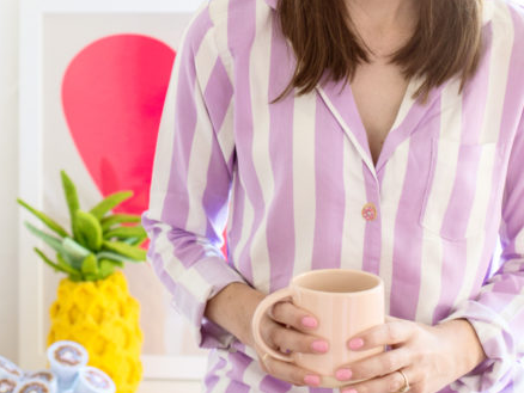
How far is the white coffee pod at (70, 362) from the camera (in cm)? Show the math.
Edges: (65, 340), (65, 390)
True size ≈ 6.0 cm
Apparent size = 390 - 340 = 50 px
Focal length ≈ 1210 px
Distance = focal length · true size / apparent size = 1210 · 6.0 / 50 = 145.2 cm
